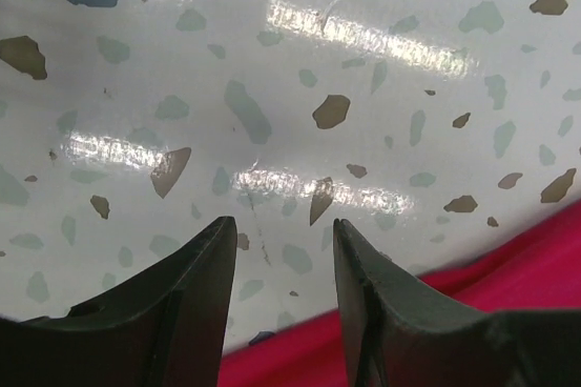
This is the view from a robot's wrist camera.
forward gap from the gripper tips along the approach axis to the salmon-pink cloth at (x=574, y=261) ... 31 mm
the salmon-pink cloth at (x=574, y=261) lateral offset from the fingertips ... right by 165 mm
